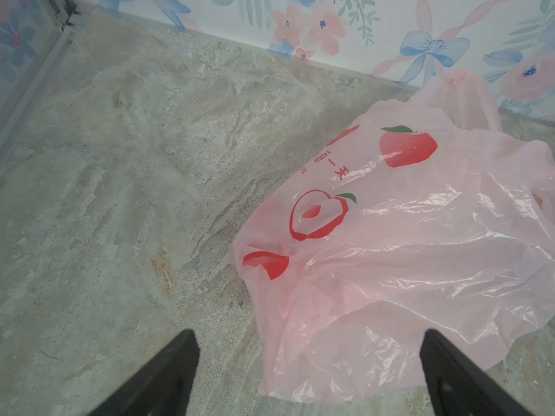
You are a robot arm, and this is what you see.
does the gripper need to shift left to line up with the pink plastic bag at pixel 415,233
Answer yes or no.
no
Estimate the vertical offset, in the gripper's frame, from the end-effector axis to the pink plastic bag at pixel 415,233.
4.6 cm down
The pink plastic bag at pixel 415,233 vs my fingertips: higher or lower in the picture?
higher
